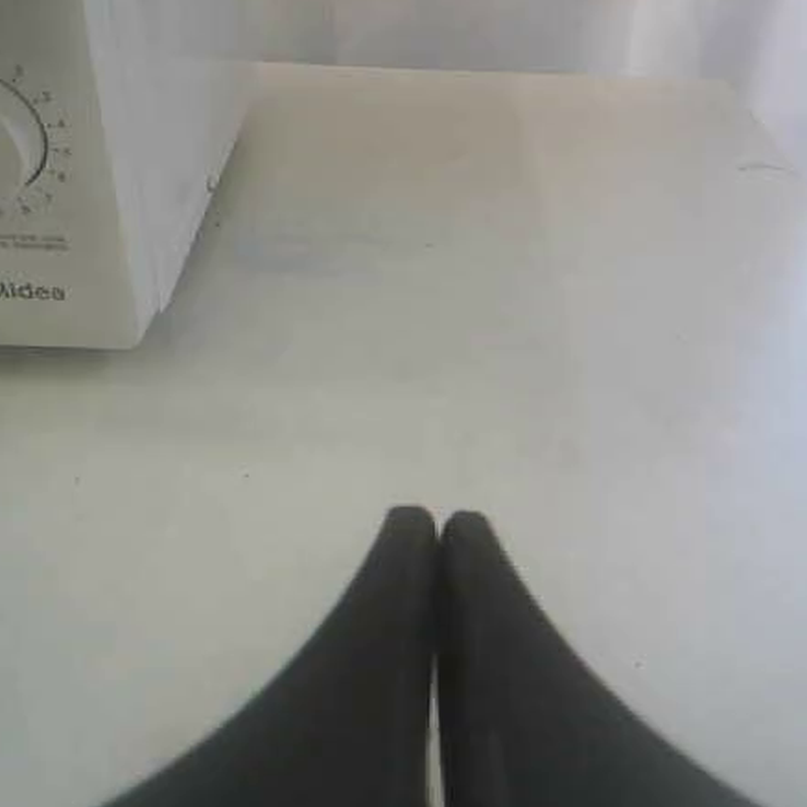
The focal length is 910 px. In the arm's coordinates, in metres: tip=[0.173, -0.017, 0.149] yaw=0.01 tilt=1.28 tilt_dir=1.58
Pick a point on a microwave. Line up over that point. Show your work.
Microwave: at (48, 80)
Going straight down, the gripper lands: below the picture
Gap right in the picture ≈ -0.129 m
Gap up in the picture ≈ 0.219 m
Picture right, in the arm's axes = (cos(yaw), sin(yaw)) = (cos(0.01), sin(0.01)) = (1.000, 0.010)
Picture up, in the arm's axes = (-sin(yaw), cos(yaw)) = (-0.010, 1.000)
Move = gap right × picture right + gap up × picture up = -0.129 × (1.000, 0.010) + 0.219 × (-0.010, 1.000) = (-0.131, 0.218) m
Goal = tip + move = (0.173, -0.017) + (-0.131, 0.218) = (0.042, 0.201) m
Length of the move = √((-0.131)² + 0.218²) = 0.254 m
Lined up before moving (within 0.02 m)? 0.254 ≥ 0.02, so no
